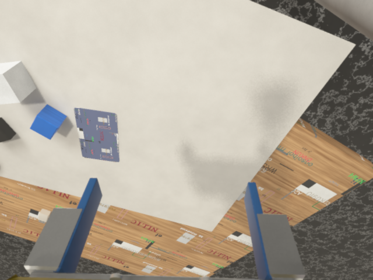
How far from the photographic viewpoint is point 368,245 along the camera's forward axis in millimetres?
2028

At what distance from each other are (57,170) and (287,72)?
351 mm

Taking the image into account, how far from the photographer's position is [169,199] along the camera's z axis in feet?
1.381

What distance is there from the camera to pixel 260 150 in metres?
0.340

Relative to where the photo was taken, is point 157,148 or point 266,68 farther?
point 157,148

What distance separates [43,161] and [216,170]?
10.15 inches

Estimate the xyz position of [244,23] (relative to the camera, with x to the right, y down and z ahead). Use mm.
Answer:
(55, -110, 243)

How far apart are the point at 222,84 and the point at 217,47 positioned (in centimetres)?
4.1

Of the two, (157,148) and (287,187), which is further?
(287,187)

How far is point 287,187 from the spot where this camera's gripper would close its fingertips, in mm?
284

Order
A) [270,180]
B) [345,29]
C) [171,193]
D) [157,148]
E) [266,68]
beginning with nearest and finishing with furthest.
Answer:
[266,68] < [157,148] < [270,180] < [171,193] < [345,29]

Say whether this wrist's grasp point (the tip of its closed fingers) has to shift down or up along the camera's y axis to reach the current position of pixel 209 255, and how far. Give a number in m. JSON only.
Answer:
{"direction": "down", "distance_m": 0.211}

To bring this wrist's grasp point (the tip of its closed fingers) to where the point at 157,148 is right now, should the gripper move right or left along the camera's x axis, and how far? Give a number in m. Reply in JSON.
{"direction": "left", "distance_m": 0.032}

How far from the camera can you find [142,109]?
31.4cm

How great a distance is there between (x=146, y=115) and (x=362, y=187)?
1782 mm

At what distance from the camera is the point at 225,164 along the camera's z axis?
0.361 metres

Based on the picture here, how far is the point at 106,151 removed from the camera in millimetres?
363

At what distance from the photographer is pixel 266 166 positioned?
1.184 ft

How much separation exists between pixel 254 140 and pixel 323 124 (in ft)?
3.967

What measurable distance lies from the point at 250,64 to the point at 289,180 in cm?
19.5

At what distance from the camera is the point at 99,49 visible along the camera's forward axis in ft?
0.887

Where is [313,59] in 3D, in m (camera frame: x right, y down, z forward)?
(0.129, -0.081, 0.260)

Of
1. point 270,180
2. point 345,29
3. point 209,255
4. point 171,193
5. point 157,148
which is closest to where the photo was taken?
point 157,148

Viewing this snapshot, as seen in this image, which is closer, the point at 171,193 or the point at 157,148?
the point at 157,148

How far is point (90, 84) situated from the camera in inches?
11.73

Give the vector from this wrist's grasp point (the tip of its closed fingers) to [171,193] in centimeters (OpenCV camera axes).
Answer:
(-1.6, 5.7, 25.9)

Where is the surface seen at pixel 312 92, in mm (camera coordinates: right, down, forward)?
(139, -52, 283)
